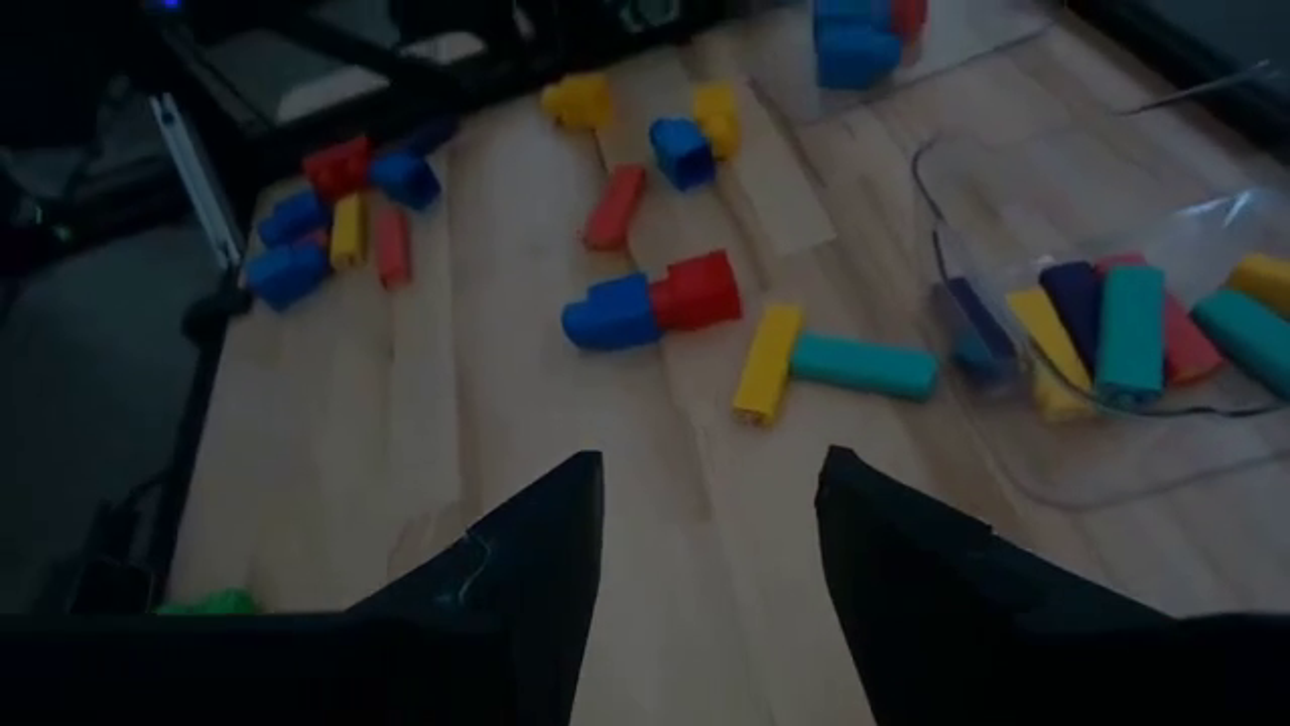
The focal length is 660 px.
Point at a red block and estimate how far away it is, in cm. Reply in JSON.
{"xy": [696, 293], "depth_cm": 39.3}
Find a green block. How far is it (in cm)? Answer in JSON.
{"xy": [839, 361], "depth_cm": 36.2}
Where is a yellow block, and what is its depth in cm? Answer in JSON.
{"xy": [762, 380], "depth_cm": 36.5}
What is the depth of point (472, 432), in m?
0.411
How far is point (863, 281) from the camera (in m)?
0.407
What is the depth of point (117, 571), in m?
0.370
